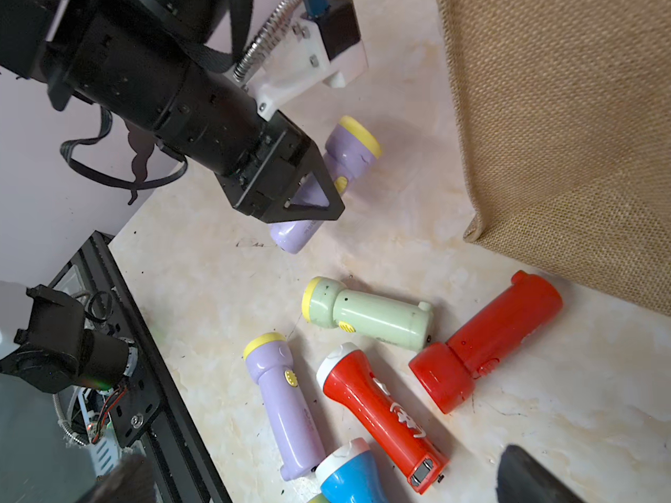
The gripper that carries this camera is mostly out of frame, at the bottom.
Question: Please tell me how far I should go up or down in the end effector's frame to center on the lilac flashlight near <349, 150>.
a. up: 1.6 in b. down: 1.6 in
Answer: a. up: 1.6 in

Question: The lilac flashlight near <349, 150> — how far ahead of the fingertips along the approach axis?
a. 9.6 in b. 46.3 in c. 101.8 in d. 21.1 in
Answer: a. 9.6 in

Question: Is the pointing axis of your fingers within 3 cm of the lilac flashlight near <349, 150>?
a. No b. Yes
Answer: a. No

